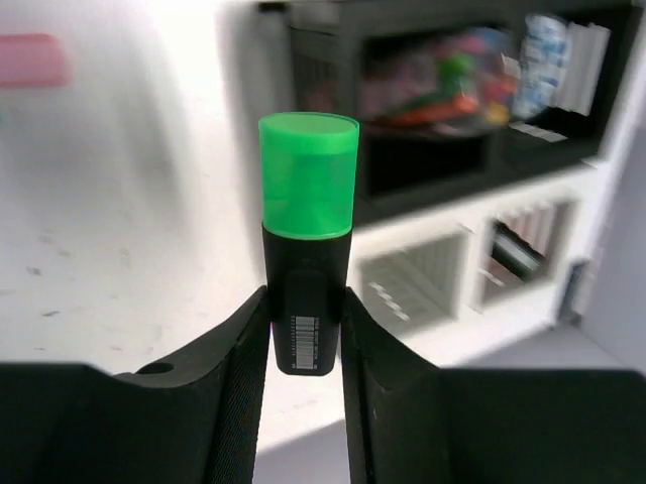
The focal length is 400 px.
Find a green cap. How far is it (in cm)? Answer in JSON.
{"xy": [308, 148], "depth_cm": 10.1}
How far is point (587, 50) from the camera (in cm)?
23.9
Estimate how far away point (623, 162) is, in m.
0.449
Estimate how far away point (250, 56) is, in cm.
26.4
